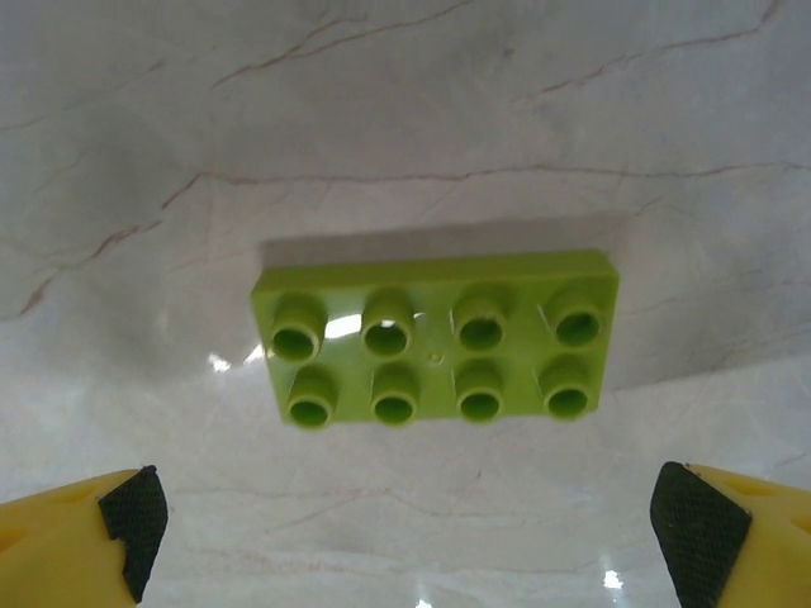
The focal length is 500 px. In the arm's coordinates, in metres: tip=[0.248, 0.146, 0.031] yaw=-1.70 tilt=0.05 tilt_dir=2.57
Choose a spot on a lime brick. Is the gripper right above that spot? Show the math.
Lime brick: at (437, 336)
Spot straight below the gripper: (408, 412)
Error right in the picture ≈ 0.005 m
Error up in the picture ≈ 0.028 m
Picture right, in the arm's axes = (cos(yaw), sin(yaw)) = (cos(-1.70), sin(-1.70)) = (-0.129, -0.992)
Picture up, in the arm's axes = (-sin(yaw), cos(yaw)) = (0.992, -0.129)
Move = error right × picture right + error up × picture up = 0.005 × (-0.129, -0.992) + 0.028 × (0.992, -0.129) = (0.027, -0.009) m
Target = tip + move = (0.248, 0.146) + (0.027, -0.009) = (0.275, 0.137) m
Length of the move = √(0.027² + (-0.009)²) = 0.028 m
Lined up (within 0.02 m)? 0.028 ≥ 0.02, so no
